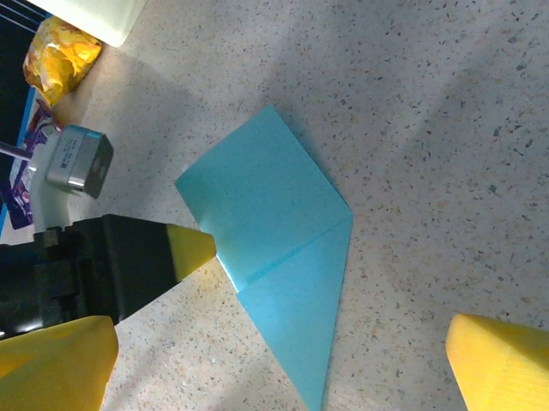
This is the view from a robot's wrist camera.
Q1. Tool tip moves 30cm along its heading. Still short of the paper at [256, 193] afterwards? Return JSON.
A1. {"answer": false}

Q2. Within 2cm, is the end effector aimed at the paper at [256, 193]? Return JSON.
A2. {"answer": false}

